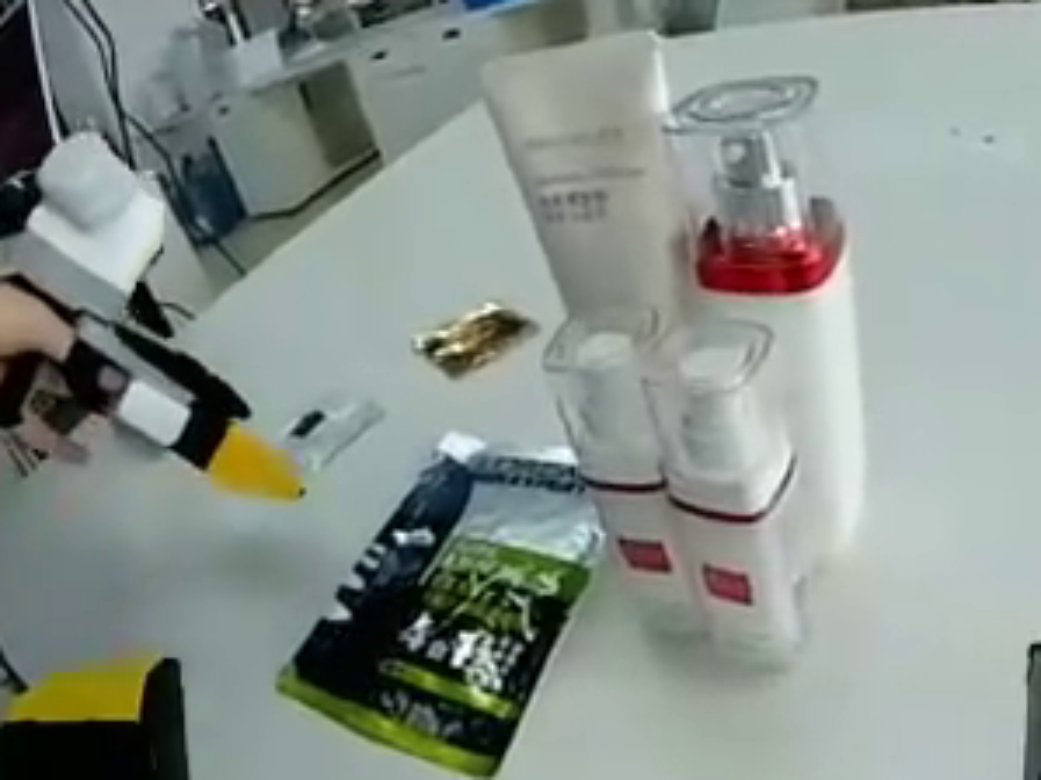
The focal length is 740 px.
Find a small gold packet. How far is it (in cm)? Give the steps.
Pixel: (482, 336)
Endpoints: (431, 360), (521, 315)
Apparent size = sqrt((521 - 431)^2 + (360 - 315)^2) = 101 px
Real size ≈ 6.4 cm
Distance = focal length * real size / apparent size = 740 * 6.4 / 101 = 46.9 cm
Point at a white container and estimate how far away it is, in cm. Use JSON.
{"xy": [597, 356], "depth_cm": 18.3}
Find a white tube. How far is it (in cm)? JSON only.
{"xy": [583, 109], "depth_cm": 19.8}
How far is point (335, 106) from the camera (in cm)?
360.2
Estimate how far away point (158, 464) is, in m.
0.438
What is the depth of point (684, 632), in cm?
22.6
